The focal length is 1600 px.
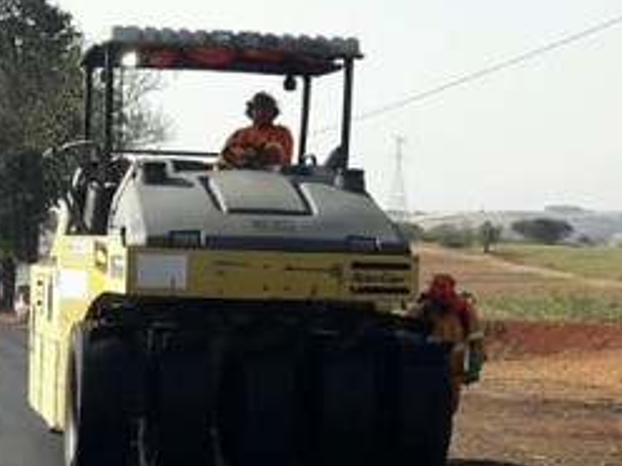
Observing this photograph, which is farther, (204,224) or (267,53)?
(267,53)

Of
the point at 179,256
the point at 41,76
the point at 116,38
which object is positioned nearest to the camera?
the point at 179,256

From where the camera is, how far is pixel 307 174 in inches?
406

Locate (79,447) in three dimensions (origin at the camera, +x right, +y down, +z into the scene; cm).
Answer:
(-130, 121, 899)

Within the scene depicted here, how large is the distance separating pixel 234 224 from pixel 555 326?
69.5 feet

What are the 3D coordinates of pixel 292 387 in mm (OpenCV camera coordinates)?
(-106, 865, 9121)

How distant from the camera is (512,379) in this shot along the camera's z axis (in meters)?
21.9

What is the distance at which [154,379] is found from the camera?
9050mm

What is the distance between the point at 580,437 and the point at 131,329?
5.64m

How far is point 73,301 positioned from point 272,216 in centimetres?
161

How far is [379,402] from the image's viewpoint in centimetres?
930

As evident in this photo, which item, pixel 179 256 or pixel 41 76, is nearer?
pixel 179 256

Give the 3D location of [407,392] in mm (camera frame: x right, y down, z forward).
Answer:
(528, 893, 9205)

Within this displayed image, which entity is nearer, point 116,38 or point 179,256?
point 179,256

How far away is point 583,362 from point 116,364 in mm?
17530

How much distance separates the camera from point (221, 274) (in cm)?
892

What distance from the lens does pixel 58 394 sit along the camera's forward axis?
1027 cm

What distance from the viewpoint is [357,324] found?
957 centimetres

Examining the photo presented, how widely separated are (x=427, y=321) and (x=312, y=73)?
220cm

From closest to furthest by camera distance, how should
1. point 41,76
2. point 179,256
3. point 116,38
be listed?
1. point 179,256
2. point 116,38
3. point 41,76

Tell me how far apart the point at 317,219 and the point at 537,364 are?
16819mm

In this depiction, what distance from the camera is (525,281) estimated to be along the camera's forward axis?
52.6 meters

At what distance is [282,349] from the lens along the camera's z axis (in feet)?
30.2
